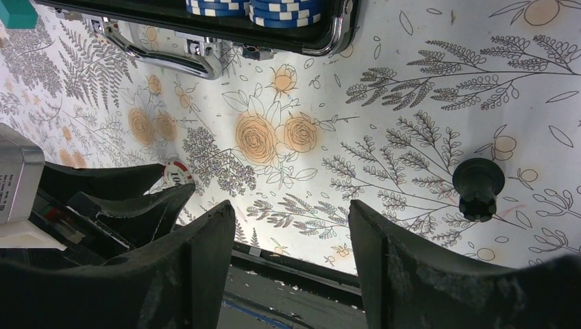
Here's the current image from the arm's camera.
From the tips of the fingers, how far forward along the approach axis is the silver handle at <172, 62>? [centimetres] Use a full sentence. The axial distance from the jaws to the silver handle at <172, 62> is 13.3 centimetres.
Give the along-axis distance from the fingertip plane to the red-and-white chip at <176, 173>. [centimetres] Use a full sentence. The remaining forward travel before the fingers are even with the red-and-white chip at <176, 173> is 10.4 centimetres.
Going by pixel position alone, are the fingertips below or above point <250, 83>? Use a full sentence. In the image, the fingertips are below point <250, 83>.
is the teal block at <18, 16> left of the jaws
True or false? True.
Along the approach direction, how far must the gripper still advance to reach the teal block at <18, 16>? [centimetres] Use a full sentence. Only counting the approach direction, the teal block at <18, 16> is forward of the fingertip plane by 24.2 centimetres.
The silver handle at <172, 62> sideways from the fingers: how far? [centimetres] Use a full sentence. For the fingers to line up with the silver handle at <172, 62>, the hand should shift 9.5 centimetres to the left.
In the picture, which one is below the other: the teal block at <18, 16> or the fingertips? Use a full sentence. In the picture, the fingertips are below the teal block at <18, 16>.
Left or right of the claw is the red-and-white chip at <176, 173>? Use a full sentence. With the gripper as reference, the red-and-white chip at <176, 173> sits to the left.
